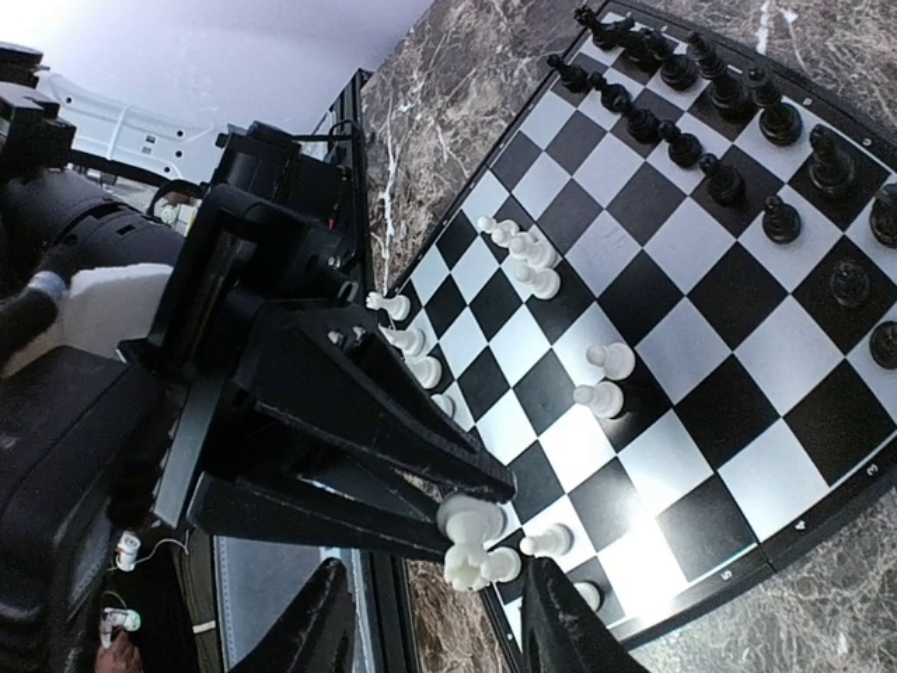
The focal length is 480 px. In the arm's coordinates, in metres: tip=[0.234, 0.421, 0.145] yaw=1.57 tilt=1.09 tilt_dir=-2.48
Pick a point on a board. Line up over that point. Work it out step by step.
Board: pixel (749, 445)
Spot straight below the gripper: (663, 530)
Gap right in the picture ≈ 0.038 m
Gap up in the picture ≈ 0.029 m
Picture right, in the arm's axes = (cos(yaw), sin(yaw)) = (cos(1.57), sin(1.57)) = (0.001, 1.000)
Picture up, in the arm's axes = (-sin(yaw), cos(yaw)) = (-1.000, 0.001)
Move = gap right × picture right + gap up × picture up = 0.038 × (0.001, 1.000) + 0.029 × (-1.000, 0.001) = (-0.029, 0.038) m
New position = tip + move = (0.234, 0.421) + (-0.029, 0.038) = (0.205, 0.459) m
Length of the move = √((-0.029)² + 0.038²) = 0.048 m
Lined up to begin with (within 0.02 m)? 0.048 ≥ 0.02, so no
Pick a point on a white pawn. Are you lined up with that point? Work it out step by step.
White pawn: pixel (614, 358)
Spot straight below the gripper: (663, 530)
Gap right in the picture ≈ -0.012 m
Gap up in the picture ≈ 0.072 m
Picture right, in the arm's axes = (cos(yaw), sin(yaw)) = (cos(1.57), sin(1.57)) = (0.001, 1.000)
Picture up, in the arm's axes = (-sin(yaw), cos(yaw)) = (-1.000, 0.001)
Move = gap right × picture right + gap up × picture up = -0.012 × (0.001, 1.000) + 0.072 × (-1.000, 0.001) = (-0.072, -0.012) m
New position = tip + move = (0.234, 0.421) + (-0.072, -0.012) = (0.162, 0.409) m
Length of the move = √((-0.072)² + (-0.012)²) = 0.073 m
Lined up (within 0.02 m)? 0.073 ≥ 0.02, so no
